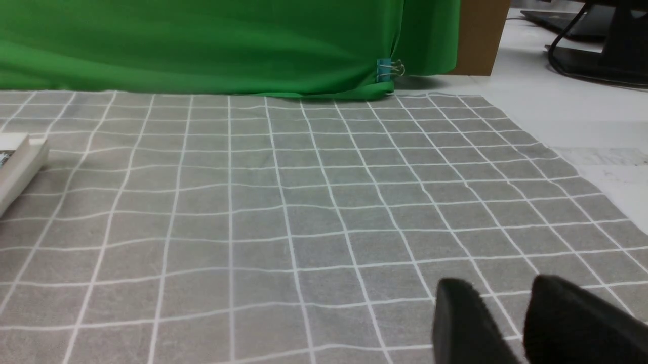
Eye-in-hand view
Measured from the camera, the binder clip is sixty-one centimetres away.
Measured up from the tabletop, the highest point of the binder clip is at five centimetres.
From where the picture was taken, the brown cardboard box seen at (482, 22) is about sixty-seven centimetres away.
